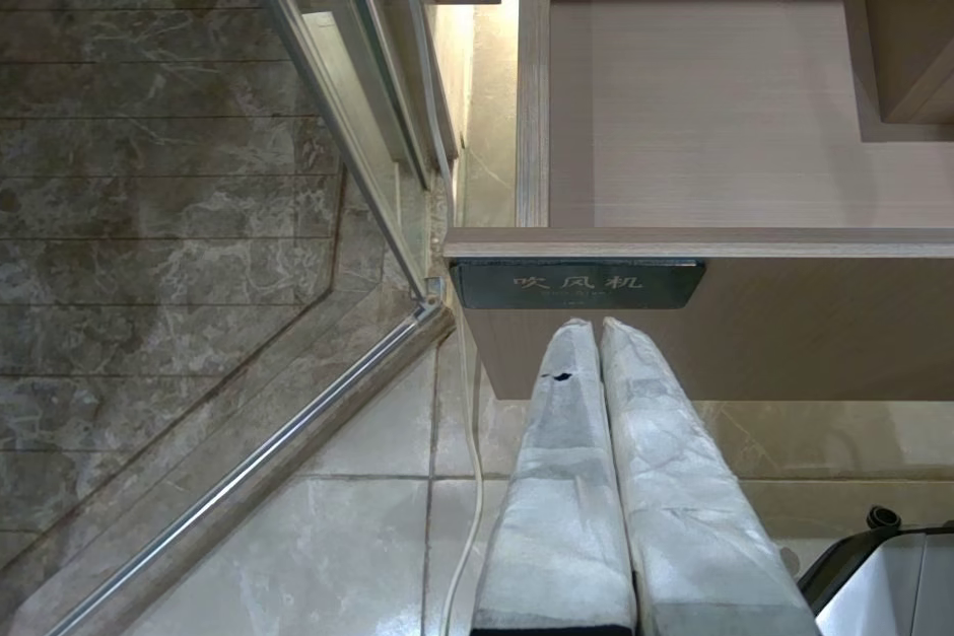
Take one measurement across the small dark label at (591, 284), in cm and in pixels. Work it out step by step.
Physical size ≈ 9.9 cm
Endpoints: (456, 284), (697, 284)
Apparent size = 697 − 456 = 241 px
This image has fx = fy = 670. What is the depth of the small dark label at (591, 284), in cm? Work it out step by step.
Depth = focal length × physical size / apparent size = 670 × 9.9 / 241 = 27.5 cm
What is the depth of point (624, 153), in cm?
47.1
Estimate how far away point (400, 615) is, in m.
0.623
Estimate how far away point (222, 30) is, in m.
0.781
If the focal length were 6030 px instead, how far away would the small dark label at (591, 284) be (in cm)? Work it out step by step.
Depth = focal length × physical size / apparent size = 6030 × 9.9 / 241 = 247.7 cm
